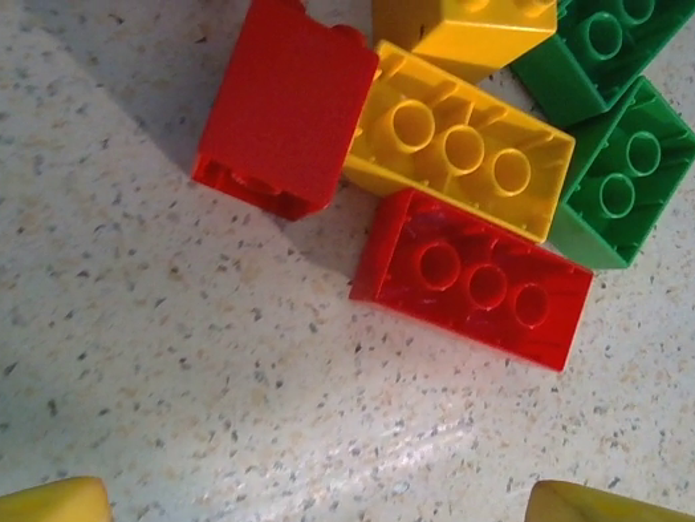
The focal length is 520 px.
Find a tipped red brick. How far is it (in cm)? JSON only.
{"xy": [287, 106], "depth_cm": 11.4}
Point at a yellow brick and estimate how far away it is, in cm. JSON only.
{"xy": [458, 140], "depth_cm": 14.1}
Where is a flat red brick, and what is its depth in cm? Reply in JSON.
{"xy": [471, 278], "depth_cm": 14.5}
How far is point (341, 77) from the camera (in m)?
0.117
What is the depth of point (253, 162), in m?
0.113
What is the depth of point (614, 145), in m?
0.155
